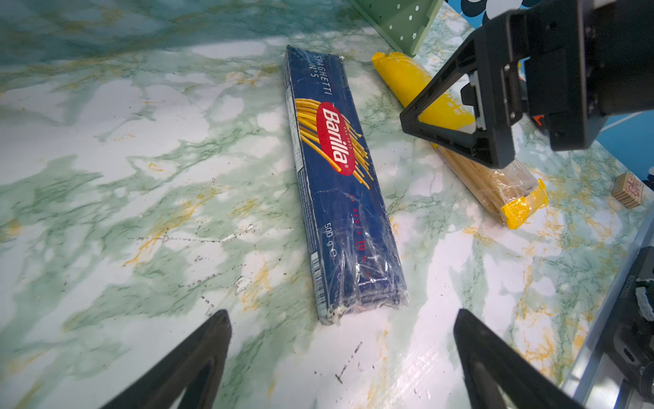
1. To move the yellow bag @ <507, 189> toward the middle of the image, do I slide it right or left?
Left
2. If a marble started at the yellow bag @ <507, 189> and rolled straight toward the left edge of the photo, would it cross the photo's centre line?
Yes
